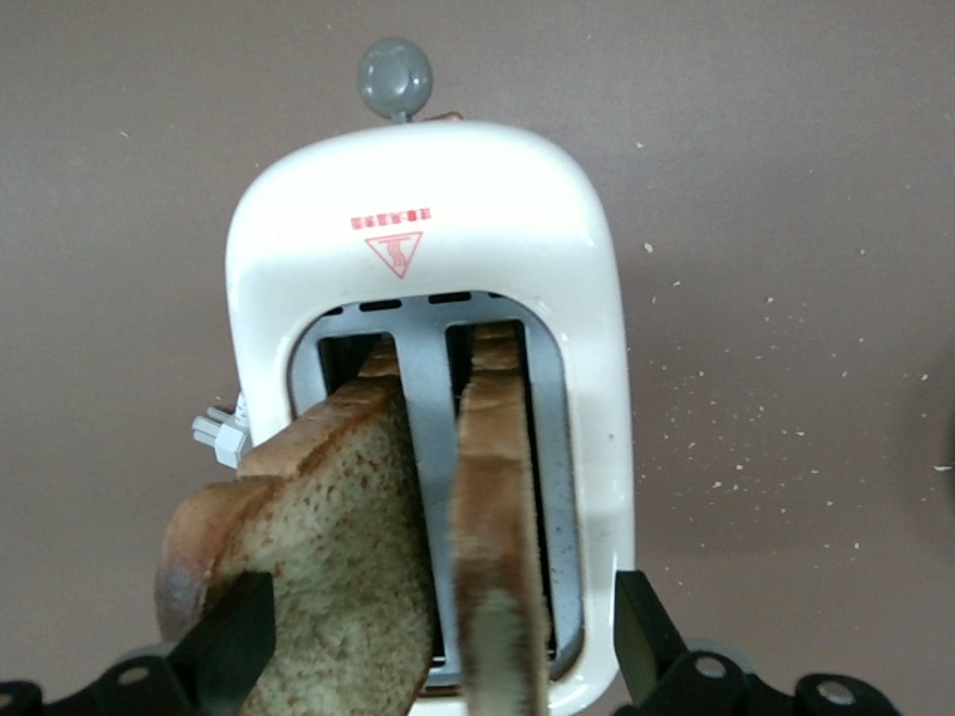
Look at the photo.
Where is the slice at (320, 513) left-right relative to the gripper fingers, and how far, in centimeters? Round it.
Left: 3 cm.
